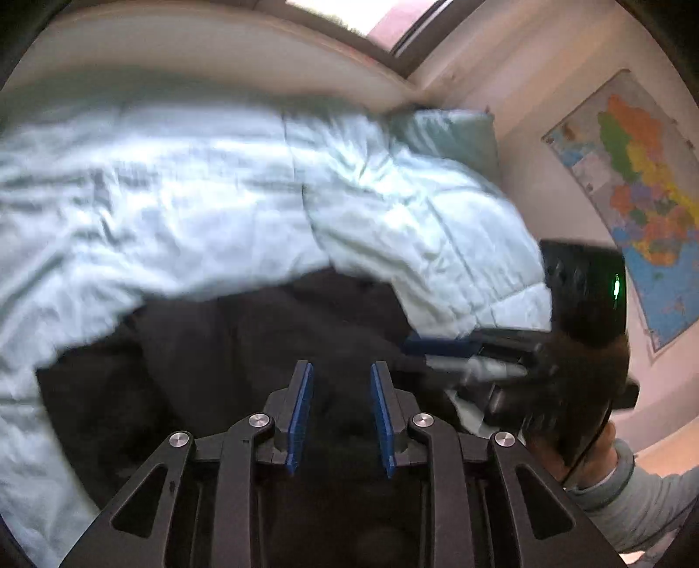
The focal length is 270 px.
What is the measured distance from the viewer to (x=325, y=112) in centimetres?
58.7

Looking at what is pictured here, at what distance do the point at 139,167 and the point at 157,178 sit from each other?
4.2 cm

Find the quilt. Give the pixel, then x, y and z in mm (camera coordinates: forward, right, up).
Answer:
(196, 197), at (338, -218, 146)

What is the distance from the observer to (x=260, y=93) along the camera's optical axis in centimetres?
50.4

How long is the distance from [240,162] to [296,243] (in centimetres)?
19.4

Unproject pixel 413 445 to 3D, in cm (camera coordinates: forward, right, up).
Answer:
(7.4, 2.2, -4.7)

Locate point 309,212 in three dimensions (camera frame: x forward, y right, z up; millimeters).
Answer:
(455, -60, 147)

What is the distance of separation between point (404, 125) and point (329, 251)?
0.58m

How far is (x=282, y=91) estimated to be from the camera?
1.771ft

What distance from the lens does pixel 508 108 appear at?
25.15 inches

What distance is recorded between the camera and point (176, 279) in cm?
27.2

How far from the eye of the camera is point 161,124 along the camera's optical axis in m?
0.34

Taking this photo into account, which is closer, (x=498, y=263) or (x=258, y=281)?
(x=258, y=281)

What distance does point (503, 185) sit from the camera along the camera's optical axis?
808mm

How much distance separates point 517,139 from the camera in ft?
2.36

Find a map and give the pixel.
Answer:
(641, 210)

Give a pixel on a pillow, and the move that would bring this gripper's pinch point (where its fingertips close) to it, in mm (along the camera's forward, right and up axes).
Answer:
(449, 136), offset (544, 323, 524)

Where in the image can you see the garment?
(244,350)

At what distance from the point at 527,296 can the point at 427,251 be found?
308mm

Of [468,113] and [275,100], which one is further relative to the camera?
[468,113]

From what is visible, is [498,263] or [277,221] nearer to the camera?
[277,221]
